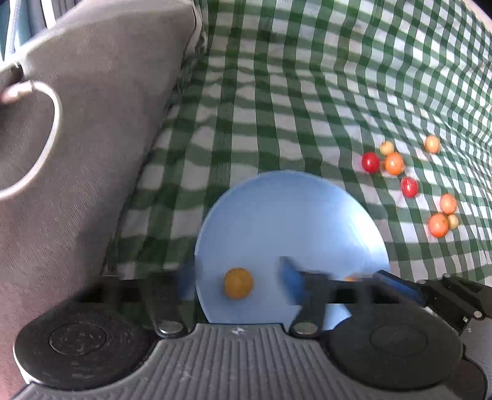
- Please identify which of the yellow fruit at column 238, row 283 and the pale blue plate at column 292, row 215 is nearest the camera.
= yellow fruit
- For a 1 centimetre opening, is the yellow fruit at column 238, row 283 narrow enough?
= no
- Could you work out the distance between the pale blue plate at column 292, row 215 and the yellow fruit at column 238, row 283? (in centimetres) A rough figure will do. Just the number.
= 9
